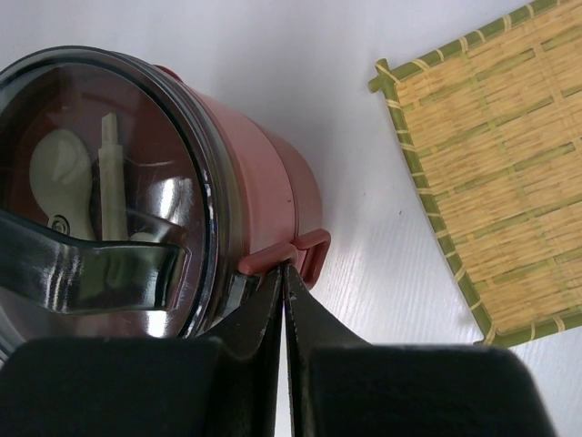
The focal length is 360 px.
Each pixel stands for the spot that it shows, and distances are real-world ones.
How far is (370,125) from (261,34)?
12.3 cm

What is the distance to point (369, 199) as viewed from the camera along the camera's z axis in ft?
0.93

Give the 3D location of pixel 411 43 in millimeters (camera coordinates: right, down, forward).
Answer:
(91, -134, 266)

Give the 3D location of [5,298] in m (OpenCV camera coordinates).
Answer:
(-0.132, 0.036, 0.163)

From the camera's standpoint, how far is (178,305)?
132mm

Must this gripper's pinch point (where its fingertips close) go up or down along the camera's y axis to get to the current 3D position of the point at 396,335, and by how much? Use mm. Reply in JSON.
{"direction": "down", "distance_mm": 70}

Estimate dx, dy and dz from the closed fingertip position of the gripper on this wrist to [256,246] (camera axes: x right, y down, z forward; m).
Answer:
(-0.010, -0.010, -0.007)

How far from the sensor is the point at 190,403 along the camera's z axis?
30 mm

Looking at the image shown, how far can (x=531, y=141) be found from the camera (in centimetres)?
24.4

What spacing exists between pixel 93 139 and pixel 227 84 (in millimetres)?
179

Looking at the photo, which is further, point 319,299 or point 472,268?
point 319,299

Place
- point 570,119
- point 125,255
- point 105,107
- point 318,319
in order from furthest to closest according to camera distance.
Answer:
point 570,119 > point 105,107 > point 125,255 > point 318,319

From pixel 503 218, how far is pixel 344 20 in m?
0.19

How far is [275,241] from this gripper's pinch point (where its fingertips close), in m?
0.02

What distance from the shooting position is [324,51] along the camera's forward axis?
0.940 feet

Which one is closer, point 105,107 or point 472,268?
point 105,107

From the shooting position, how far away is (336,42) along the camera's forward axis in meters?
0.28

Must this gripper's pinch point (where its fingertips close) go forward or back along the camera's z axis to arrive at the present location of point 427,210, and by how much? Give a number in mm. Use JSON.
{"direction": "forward", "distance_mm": 114}

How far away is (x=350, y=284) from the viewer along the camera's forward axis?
29.1 centimetres

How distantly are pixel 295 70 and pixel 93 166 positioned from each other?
0.19 m

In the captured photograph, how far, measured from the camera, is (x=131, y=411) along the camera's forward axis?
0.03 meters

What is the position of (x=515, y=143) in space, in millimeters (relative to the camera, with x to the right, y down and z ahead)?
(157, -55, 247)

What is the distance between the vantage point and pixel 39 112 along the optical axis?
15.8cm

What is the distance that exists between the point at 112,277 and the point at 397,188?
21.6 centimetres

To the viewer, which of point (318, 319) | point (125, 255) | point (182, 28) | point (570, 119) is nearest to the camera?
point (318, 319)

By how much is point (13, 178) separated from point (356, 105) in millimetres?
228

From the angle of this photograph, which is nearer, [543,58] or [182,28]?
[543,58]
